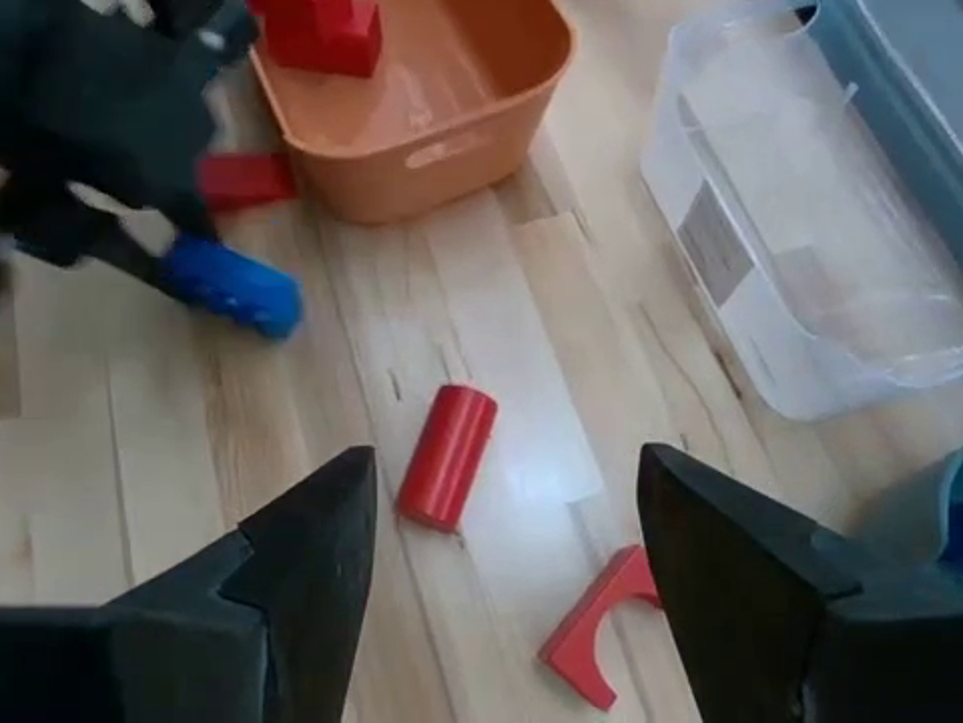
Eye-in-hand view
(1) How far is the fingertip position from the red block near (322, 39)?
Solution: 33.2 cm
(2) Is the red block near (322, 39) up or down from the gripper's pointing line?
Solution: up
